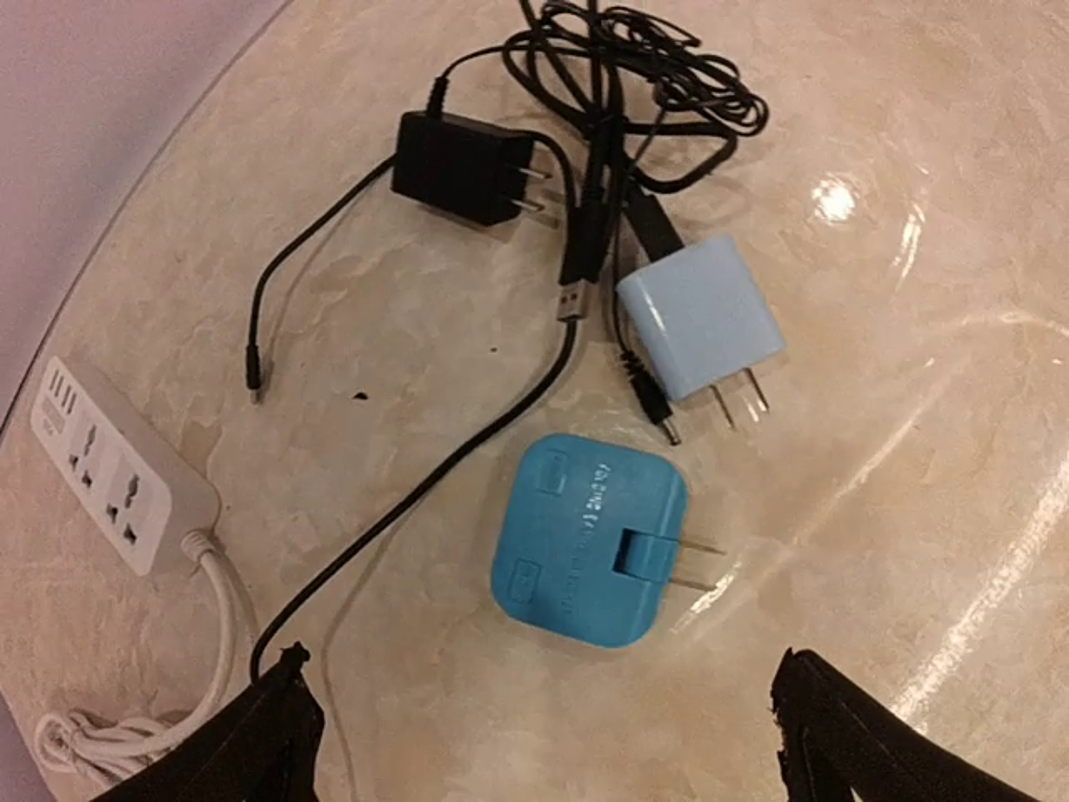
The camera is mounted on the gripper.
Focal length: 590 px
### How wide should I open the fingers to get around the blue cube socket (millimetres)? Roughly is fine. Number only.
56

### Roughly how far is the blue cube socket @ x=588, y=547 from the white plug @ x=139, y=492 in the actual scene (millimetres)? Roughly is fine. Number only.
203

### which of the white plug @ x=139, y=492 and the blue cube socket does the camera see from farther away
white plug

